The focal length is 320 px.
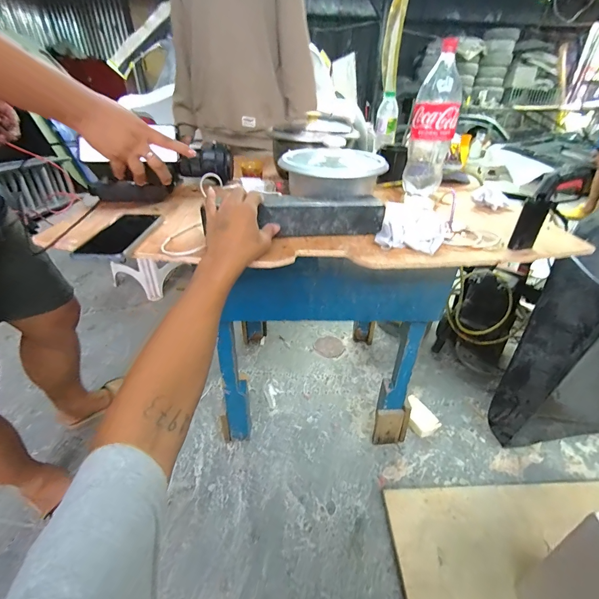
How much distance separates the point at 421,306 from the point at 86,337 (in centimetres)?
142.9

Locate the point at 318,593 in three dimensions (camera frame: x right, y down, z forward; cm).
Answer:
(4.5, 68.2, 75.8)

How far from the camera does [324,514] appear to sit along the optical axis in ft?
2.886

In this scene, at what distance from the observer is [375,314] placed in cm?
74.5

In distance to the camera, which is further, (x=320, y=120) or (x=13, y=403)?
(x=13, y=403)

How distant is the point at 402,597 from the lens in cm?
74.4

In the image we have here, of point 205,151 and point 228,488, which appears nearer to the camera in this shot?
point 205,151

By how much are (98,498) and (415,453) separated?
38.83 inches

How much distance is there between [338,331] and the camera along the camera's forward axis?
1.483m

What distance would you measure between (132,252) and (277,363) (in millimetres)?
906

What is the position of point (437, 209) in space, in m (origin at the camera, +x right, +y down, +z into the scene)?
(0.338, -0.221, 0.768)

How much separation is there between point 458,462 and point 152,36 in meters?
2.601

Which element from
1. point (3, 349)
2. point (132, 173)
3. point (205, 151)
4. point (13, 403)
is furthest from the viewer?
point (3, 349)

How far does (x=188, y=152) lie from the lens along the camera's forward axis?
1.820ft

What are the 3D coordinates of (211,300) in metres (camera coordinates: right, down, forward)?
(-0.110, 0.001, 0.400)

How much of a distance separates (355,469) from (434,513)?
228 millimetres

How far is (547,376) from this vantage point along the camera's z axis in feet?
2.736

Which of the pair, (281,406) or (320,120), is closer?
(320,120)

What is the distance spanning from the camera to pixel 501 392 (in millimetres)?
917

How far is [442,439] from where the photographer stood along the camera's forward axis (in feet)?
3.402

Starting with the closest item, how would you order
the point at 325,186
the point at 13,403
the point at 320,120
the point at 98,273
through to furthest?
1. the point at 325,186
2. the point at 320,120
3. the point at 13,403
4. the point at 98,273

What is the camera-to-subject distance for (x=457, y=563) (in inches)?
30.22

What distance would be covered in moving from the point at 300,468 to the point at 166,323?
78.4cm
